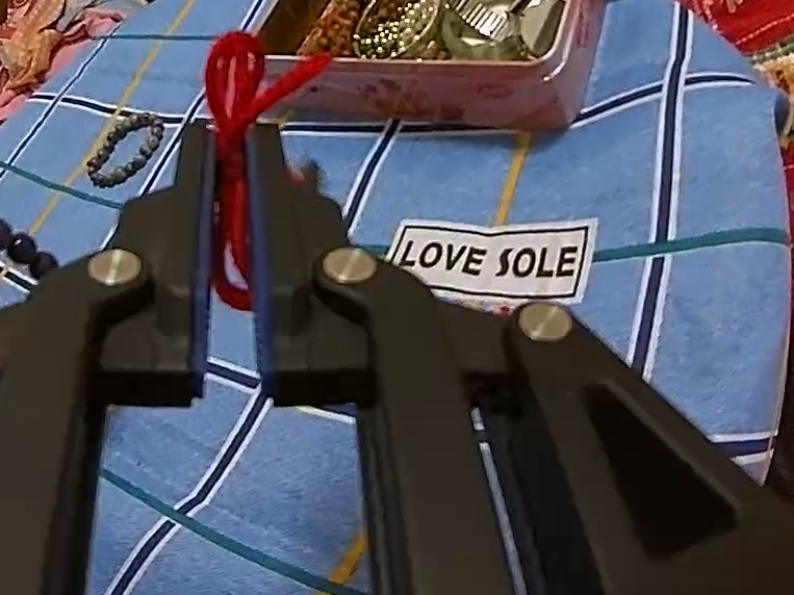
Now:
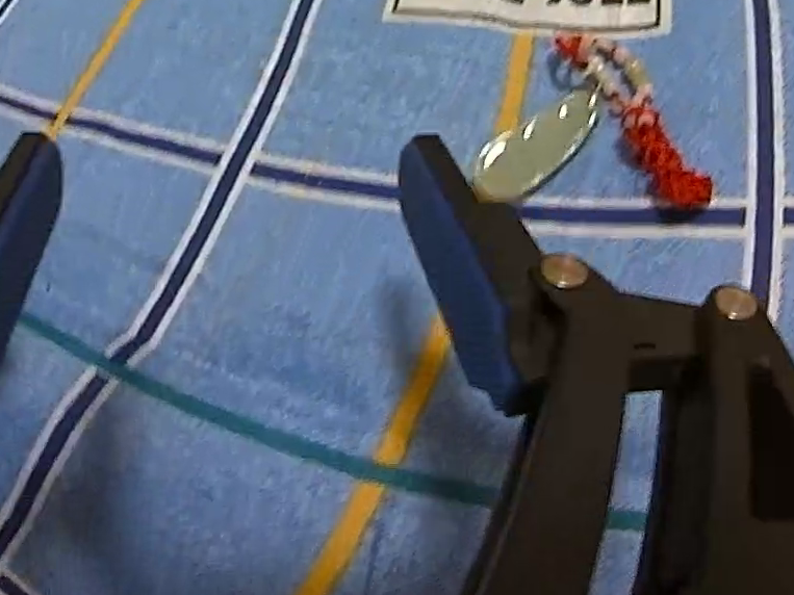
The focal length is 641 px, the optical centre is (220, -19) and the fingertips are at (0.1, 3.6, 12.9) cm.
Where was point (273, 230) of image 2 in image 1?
[286, 435]
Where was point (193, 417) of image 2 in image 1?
[224, 549]
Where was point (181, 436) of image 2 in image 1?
[216, 560]
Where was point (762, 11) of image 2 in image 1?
[653, 286]
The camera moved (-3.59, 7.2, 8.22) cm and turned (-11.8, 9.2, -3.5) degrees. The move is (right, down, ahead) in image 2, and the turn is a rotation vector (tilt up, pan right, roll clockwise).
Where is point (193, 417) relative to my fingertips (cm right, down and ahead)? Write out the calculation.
Same point in image 1: (224, 549)
Lens distortion: large, but it mostly cancels out here
With the camera's turn undone = (224, 549) rotated by (11.8, -9.2, 3.5) degrees = (100, 350)
Shift in x = 100 - 193 = -93 px
Pixels from centre = 100 - 220 = -120 px
Depth = (focal length × move right - pixels from centre × move ahead) / shift = (641 × (-3.59) - (-120) × 8.22) / (-93) = (-2301.19 - (-986.4)) / (-93) = -1314.79 / (-93) = 14.1 cm
Right of the camera ≈ -0.7 cm
Down from the camera ≈ 11.6 cm
Offset = (right, down, depth) - fingertips = (-0.7, 11.6, 14.1) - (0.1, 3.6, 12.9) = (-0.8, 8.0, 1.2) cm
Is that point where the fingertips would close? no
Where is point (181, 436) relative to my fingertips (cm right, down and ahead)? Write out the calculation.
Same point in image 1: (216, 560)
Lens distortion: large, but it mostly cancels out here
With the camera's turn undone = (216, 560) rotated by (11.8, -9.2, 3.5) degrees = (92, 358)
Shift in x = 92 - 181 = -89 px
Pixels from centre = 92 - 220 = -128 px
Depth = (focal length × move right - pixels from centre × move ahead) / shift = (641 × (-3.59) - (-128) × 8.22) / (-89) = (-2301.19 - (-1052.16)) / (-89) = -1249.03 / (-89) = 14.0 cm
Right of the camera ≈ -1.0 cm
Down from the camera ≈ 12.2 cm
Offset = (right, down, depth) - fingertips = (-1.0, 12.2, 14.0) - (0.1, 3.6, 12.9) = (-1.1, 8.6, 1.1) cm
Is that point where the fingertips would close? no
